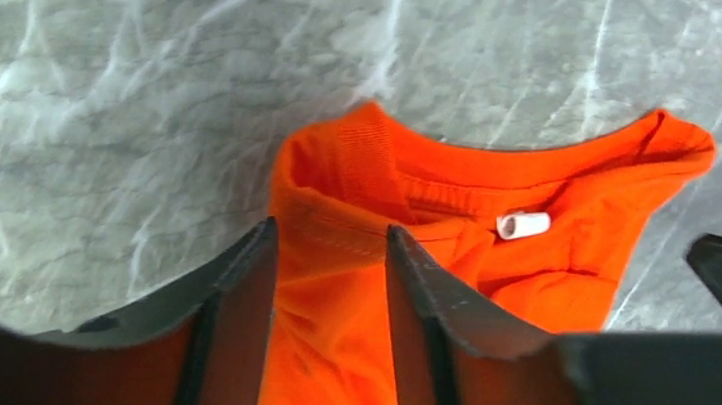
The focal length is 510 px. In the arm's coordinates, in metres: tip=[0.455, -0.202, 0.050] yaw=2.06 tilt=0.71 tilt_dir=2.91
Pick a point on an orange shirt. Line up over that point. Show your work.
Orange shirt: at (327, 377)
Spot straight below the gripper: (309, 214)
Offset right in the image ~ 0.006 m
Offset up in the image ~ -0.071 m
Image right, in the arm's axes = (cos(yaw), sin(yaw)) = (cos(2.06), sin(2.06)) = (-0.470, 0.883)
Image up, in the arm's axes = (-sin(yaw), cos(yaw)) = (-0.883, -0.470)
Move = offset right * image right + offset up * image up = 0.006 * (-0.470, 0.883) + (-0.071) * (-0.883, -0.470) = (0.060, 0.039) m
Goal = tip + move = (0.455, -0.202) + (0.060, 0.039) = (0.515, -0.163) m
Distance to move = sqrt(0.060**2 + 0.039**2) = 0.072 m
Lined up before the move (within 0.02 m)? 0.072 >= 0.02, so no
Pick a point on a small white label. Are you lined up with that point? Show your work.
Small white label: at (523, 224)
Spot straight below the gripper: (309, 214)
Offset right in the image ~ 0.100 m
Offset up in the image ~ -0.027 m
Image right, in the arm's axes = (cos(yaw), sin(yaw)) = (cos(2.06), sin(2.06)) = (-0.470, 0.883)
Image up, in the arm's axes = (-sin(yaw), cos(yaw)) = (-0.883, -0.470)
Move = offset right * image right + offset up * image up = 0.100 * (-0.470, 0.883) + (-0.027) * (-0.883, -0.470) = (-0.023, 0.101) m
Goal = tip + move = (0.455, -0.202) + (-0.023, 0.101) = (0.432, -0.101) m
Distance to move = sqrt((-0.023)**2 + 0.101**2) = 0.104 m
Lined up (within 0.02 m)? 0.104 >= 0.02, so no
